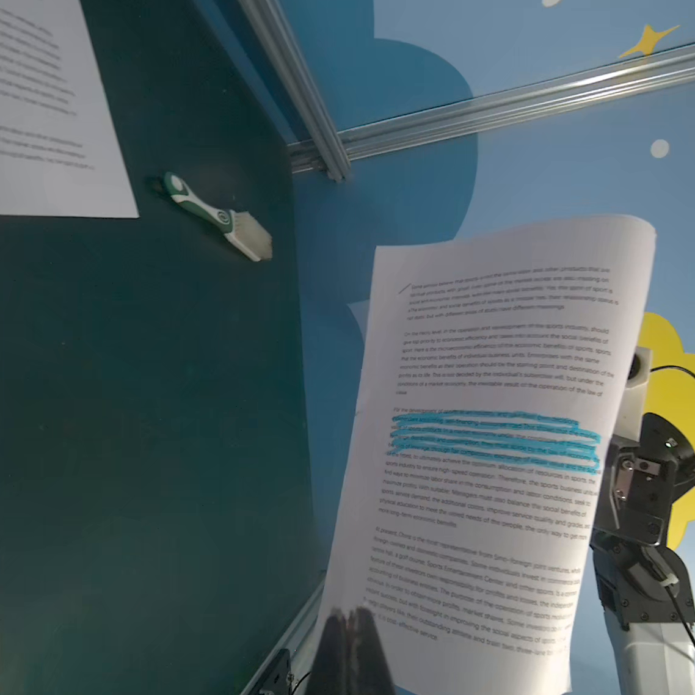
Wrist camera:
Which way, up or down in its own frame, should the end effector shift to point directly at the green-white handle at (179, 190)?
Up.
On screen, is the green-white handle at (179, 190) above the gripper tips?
Yes.
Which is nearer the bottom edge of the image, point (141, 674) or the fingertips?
Point (141, 674).
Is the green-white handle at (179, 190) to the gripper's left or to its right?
Left.
